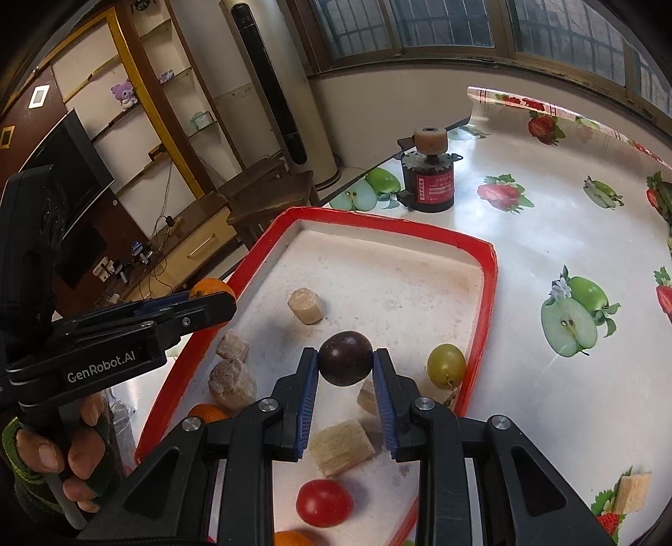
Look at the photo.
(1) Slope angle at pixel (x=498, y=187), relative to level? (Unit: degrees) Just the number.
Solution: 0
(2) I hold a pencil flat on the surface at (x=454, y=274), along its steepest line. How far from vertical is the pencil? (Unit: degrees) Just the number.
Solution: 85
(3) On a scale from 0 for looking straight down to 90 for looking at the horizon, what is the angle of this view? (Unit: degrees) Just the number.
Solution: 44
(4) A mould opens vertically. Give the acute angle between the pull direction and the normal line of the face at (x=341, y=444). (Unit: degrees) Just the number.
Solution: 8
